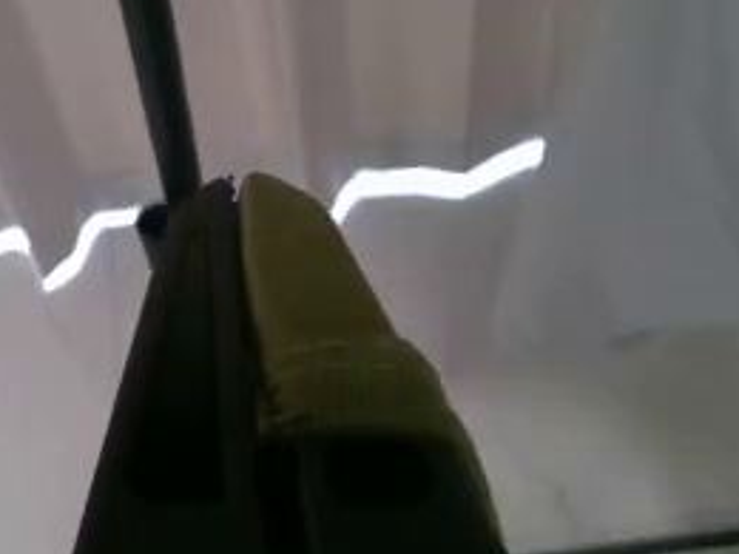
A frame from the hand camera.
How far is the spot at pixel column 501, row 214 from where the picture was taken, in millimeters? 1416 millimeters
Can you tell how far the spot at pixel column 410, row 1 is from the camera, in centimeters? 121.0 centimeters
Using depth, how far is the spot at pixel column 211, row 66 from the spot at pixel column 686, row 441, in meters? 0.747 meters
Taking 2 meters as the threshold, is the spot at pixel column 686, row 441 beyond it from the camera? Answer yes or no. no
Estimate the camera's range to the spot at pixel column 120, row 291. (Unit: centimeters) 133.2 centimeters
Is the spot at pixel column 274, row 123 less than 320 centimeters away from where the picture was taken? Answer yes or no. yes
